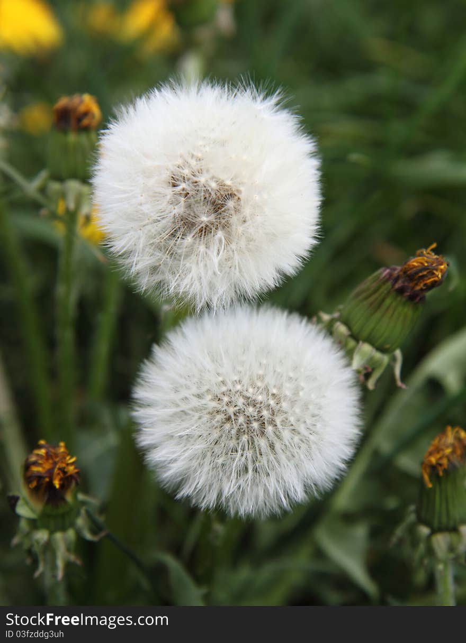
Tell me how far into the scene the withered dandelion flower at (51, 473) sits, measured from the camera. ~193mm.
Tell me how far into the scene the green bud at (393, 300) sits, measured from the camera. ~201mm.
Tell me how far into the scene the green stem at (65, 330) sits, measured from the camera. ~243mm.
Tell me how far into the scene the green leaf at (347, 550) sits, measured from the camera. ~255mm.
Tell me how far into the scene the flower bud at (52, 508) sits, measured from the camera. ~197mm.
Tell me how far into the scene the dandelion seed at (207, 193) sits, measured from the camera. ~185mm.
